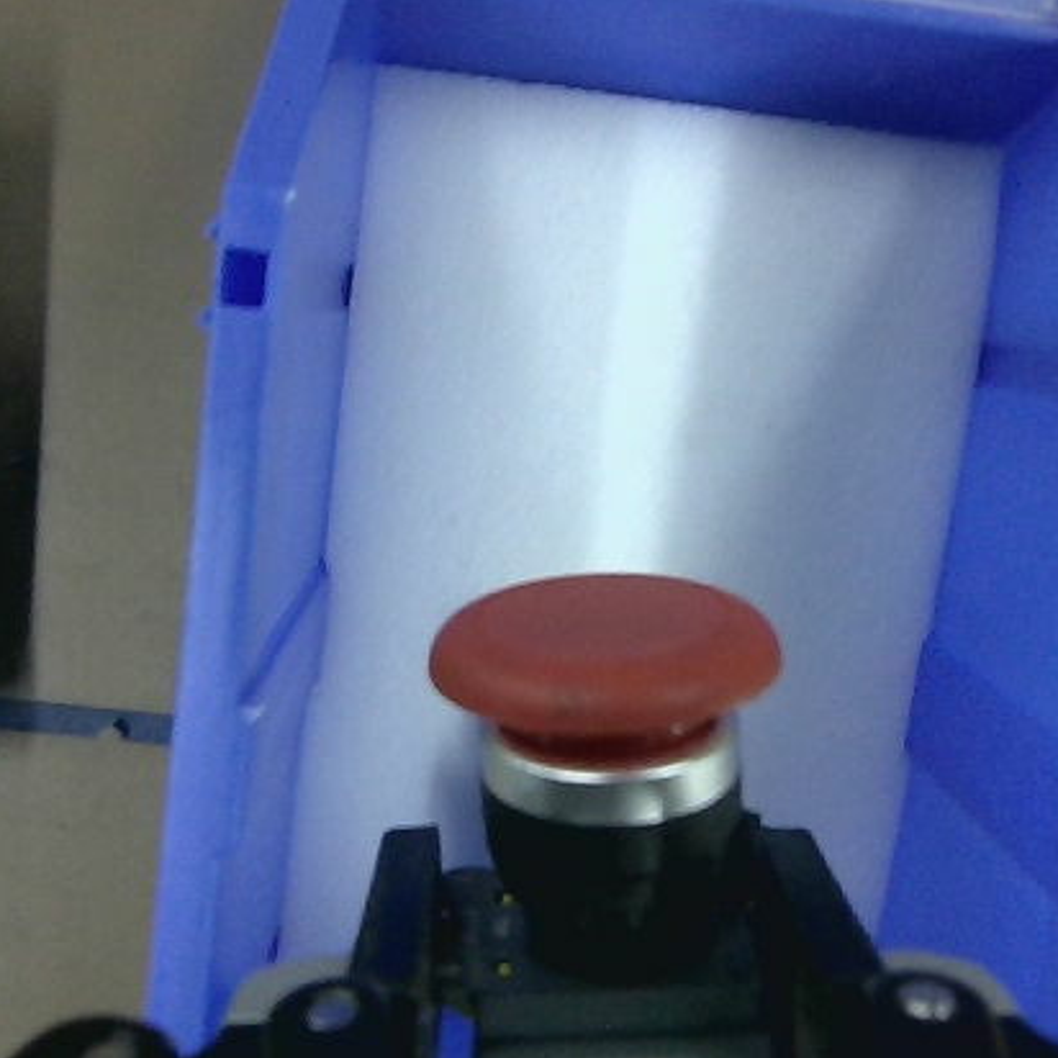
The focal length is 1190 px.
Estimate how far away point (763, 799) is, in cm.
34.7
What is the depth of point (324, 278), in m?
0.277
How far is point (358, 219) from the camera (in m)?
0.322
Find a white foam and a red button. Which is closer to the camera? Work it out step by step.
White foam: at (666, 340), depth ≈ 33.0 cm
Red button: at (597, 668), depth ≈ 13.4 cm
Comparison: 13.4 < 33.0
Closer to the camera: red button
